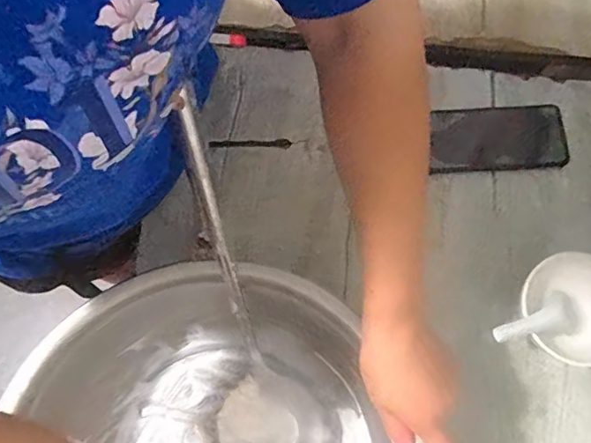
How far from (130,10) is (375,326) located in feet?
0.931

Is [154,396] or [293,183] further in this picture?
[293,183]

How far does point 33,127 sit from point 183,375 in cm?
36.5

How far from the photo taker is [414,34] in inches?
13.43

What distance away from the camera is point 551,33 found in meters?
0.660

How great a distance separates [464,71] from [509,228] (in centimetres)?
20.7

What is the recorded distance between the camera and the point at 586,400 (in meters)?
0.537

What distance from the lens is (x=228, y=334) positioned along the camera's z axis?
1.796ft

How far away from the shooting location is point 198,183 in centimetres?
42.5

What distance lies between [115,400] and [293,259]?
0.234 meters

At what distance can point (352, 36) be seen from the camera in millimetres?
336

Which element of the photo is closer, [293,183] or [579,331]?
[579,331]

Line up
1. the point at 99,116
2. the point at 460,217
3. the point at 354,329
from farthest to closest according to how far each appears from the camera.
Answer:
the point at 460,217 → the point at 354,329 → the point at 99,116

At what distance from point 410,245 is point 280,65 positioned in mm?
349

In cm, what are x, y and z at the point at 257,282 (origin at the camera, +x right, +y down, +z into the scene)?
(-3.5, 5.6, 48.1)

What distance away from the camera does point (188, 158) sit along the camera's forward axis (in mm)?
416

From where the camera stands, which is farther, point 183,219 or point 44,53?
point 183,219

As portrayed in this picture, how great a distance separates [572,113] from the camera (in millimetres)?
637

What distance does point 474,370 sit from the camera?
0.550 m

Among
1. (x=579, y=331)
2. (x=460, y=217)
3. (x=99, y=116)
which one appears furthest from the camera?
(x=460, y=217)

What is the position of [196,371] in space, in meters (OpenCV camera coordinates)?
(-0.104, 0.157, 0.544)

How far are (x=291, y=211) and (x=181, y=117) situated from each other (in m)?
0.223

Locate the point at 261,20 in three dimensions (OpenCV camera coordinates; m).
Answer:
(-0.042, -0.248, 0.661)
